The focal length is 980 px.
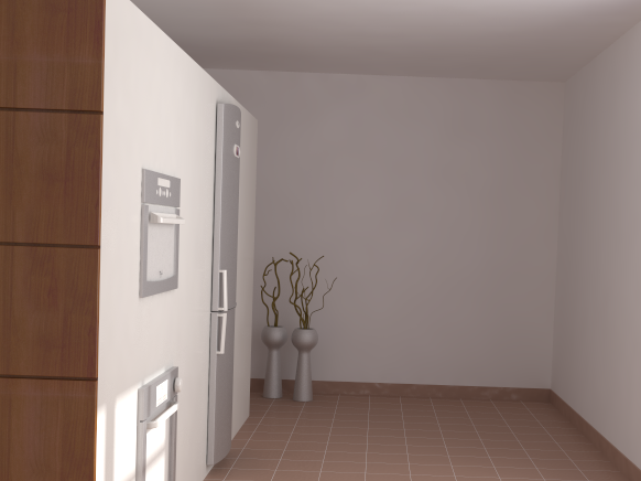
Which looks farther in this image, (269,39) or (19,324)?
(269,39)

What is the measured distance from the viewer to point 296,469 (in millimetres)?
5189

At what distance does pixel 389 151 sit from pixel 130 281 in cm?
450

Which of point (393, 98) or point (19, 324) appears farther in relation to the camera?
point (393, 98)

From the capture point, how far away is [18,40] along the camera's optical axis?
300 centimetres

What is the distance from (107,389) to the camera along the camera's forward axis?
3.12 metres

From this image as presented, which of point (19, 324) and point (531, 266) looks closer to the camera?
point (19, 324)

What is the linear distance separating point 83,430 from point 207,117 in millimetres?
2119

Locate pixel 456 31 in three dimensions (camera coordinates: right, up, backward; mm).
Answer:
(818, 1250, -5883)

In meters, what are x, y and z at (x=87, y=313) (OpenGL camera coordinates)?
(-0.70, -0.22, -2.99)

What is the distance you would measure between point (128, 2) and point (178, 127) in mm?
897

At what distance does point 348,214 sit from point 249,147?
5.21ft

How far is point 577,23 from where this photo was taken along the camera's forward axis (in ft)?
18.1

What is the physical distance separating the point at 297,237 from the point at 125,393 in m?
4.41

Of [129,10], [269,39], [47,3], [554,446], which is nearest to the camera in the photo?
[47,3]

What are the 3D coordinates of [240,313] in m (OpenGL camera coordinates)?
(-0.49, -0.46, -6.10)

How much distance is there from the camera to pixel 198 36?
21.2 feet

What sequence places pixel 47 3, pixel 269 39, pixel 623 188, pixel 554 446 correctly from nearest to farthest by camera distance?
pixel 47 3 < pixel 623 188 < pixel 554 446 < pixel 269 39

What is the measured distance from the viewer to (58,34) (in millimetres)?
2991

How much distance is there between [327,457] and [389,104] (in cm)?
317

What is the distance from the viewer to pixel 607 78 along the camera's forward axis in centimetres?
610

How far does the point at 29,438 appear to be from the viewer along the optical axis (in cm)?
301

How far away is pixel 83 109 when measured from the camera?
2988 mm
